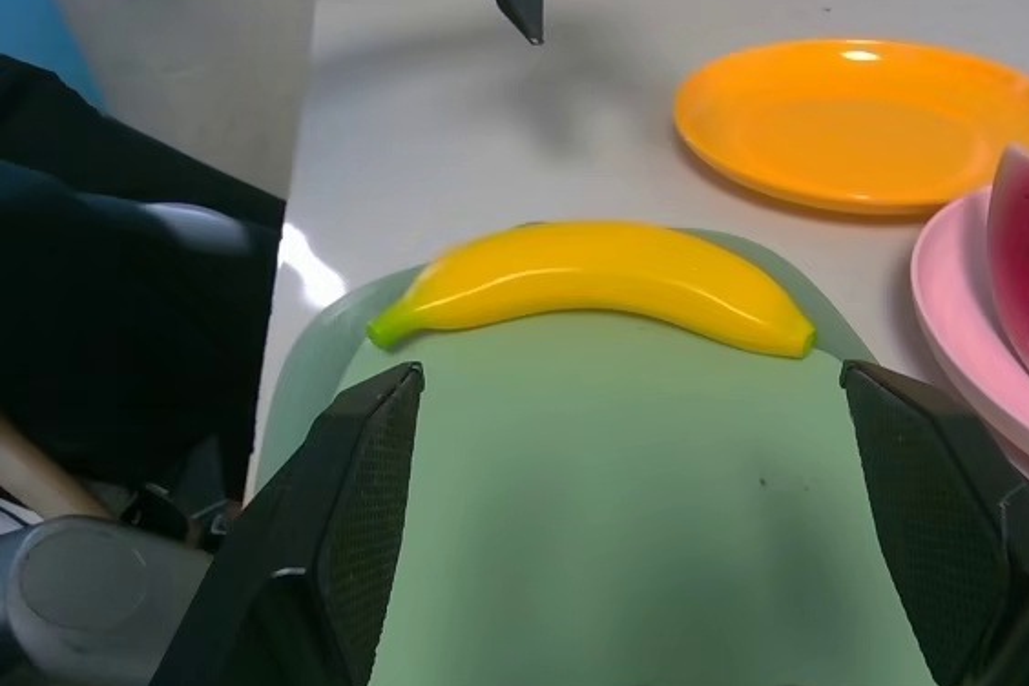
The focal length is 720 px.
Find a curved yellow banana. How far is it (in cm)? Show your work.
Pixel: (663, 272)
Edge pixels: (415, 284), (784, 290)
Apparent size = √((784 − 415)² + (290 − 284)²) = 369 px
Real size ≈ 14.0 cm
Distance = focal length × real size / apparent size = 720 × 14.0 / 369 = 27.3 cm
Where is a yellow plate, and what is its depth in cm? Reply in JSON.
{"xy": [858, 126], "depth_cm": 38.4}
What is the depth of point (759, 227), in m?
0.327
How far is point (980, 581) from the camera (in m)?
0.084
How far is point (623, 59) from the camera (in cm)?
47.9
